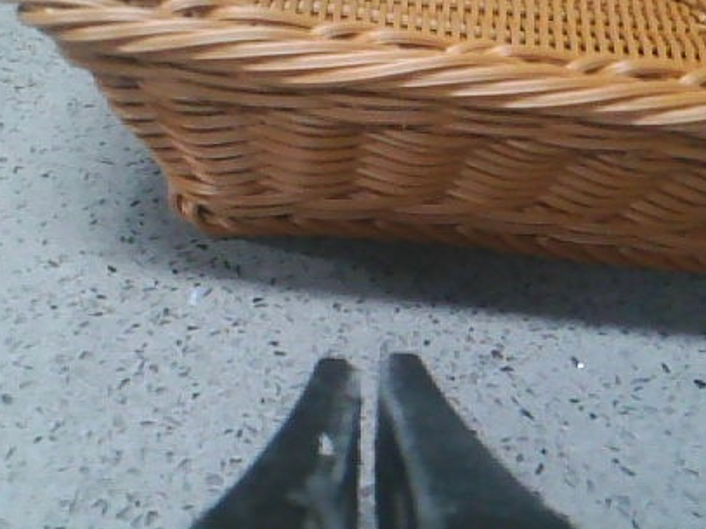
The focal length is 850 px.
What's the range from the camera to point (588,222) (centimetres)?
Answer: about 19.1 cm
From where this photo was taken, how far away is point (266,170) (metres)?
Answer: about 0.181 m
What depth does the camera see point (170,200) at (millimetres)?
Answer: about 210 mm
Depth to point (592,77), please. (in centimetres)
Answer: about 14.9 cm
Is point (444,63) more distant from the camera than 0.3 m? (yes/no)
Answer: no
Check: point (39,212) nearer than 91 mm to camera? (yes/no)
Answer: no
